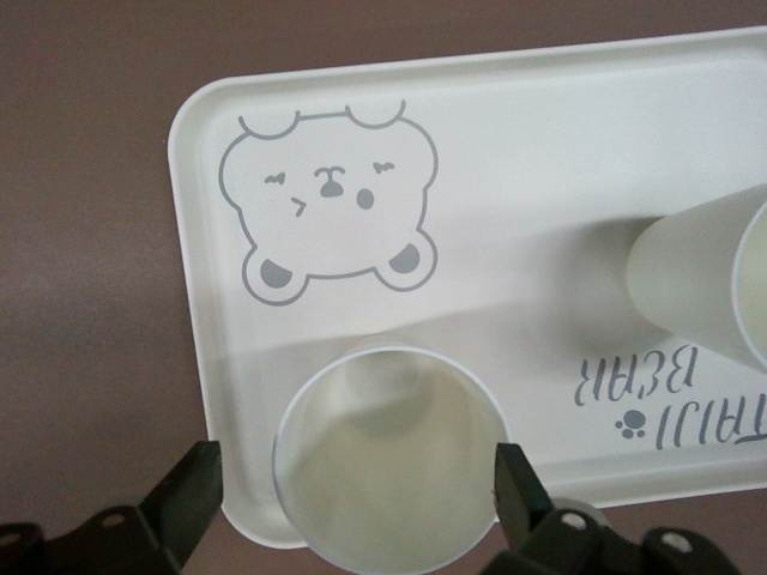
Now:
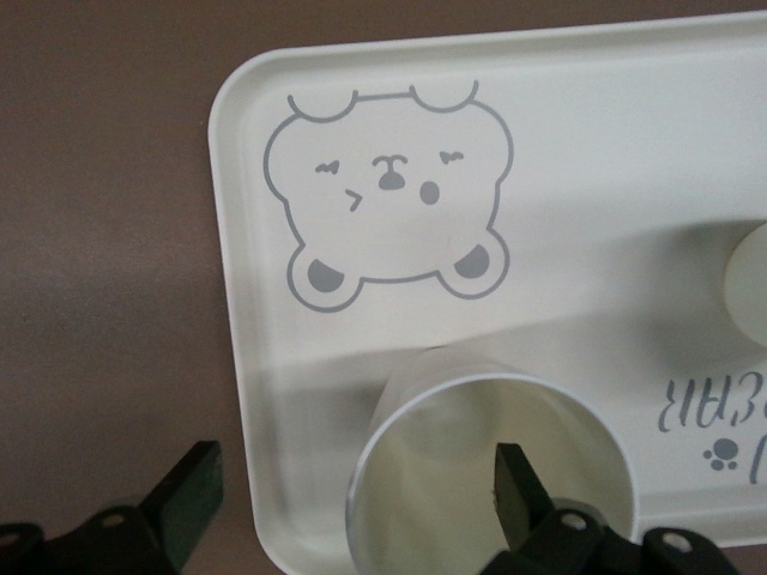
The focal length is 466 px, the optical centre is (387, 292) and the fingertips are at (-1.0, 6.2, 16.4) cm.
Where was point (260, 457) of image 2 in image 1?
[222, 436]
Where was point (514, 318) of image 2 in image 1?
[443, 307]
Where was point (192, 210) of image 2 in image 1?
[156, 217]
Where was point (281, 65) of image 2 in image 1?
[232, 90]
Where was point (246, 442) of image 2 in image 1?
[208, 425]
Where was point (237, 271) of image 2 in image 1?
[197, 272]
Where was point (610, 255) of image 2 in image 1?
[526, 251]
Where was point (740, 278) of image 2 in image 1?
[640, 267]
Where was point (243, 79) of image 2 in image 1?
[199, 103]
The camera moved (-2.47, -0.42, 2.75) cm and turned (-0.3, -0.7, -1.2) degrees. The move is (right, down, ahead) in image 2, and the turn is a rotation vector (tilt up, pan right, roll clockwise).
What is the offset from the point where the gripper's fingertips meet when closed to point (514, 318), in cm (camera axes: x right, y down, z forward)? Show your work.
Match in image 1: (443, 307)
Lens distortion: small
With the camera's turn undone = (443, 307) rotated by (0.3, 0.7, 1.2) degrees = (448, 306)
Disparity in x = 448 - 514 = -66 px
Pixels from centre = 448 - 387 = 61 px
Depth = (focal length * move right - pixels from centre * move ahead) / disparity = (466 * (-2.47) - 61 * 2.75) / (-66) = (-1151.02 - 167.75) / (-66) = -1318.77 / (-66) = 20.0 cm
Right of the camera = (x - centre x) * depth / focal length = (514 - 387) * 20.0 / 466 = 5.5 cm
Down from the camera = (y - centre y) * depth / focal length = (318 - 292) * 20.0 / 466 = 1.1 cm
From the fingertips = (right, down, depth) - fingertips = (5.5, 1.1, 20.0) - (-1.0, 6.2, 16.4) = (6.5, -5.1, 3.6) cm
Between the fingers? no
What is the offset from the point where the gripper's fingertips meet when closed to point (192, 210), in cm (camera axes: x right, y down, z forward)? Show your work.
Match in image 1: (156, 217)
Lens distortion: small
With the camera's turn undone = (156, 217) rotated by (0.3, 0.7, 1.2) degrees = (164, 210)
Disparity in x = 164 - 192 = -28 px
Pixels from centre = 164 - 387 = -223 px
Depth = (focal length * move right - pixels from centre * move ahead) / disparity = (466 * (-2.47) - (-223) * 2.75) / (-28) = (-1151.02 - (-613.25)) / (-28) = -537.77 / (-28) = 19.2 cm
Right of the camera = (x - centre x) * depth / focal length = (192 - 387) * 19.2 / 466 = -8.0 cm
Down from the camera = (y - centre y) * depth / focal length = (210 - 292) * 19.2 / 466 = -3.4 cm
From the fingertips = (right, down, depth) - fingertips = (-8.0, -3.4, 19.2) - (-1.0, 6.2, 16.4) = (-7.0, -9.6, 2.8) cm
Between the fingers? no
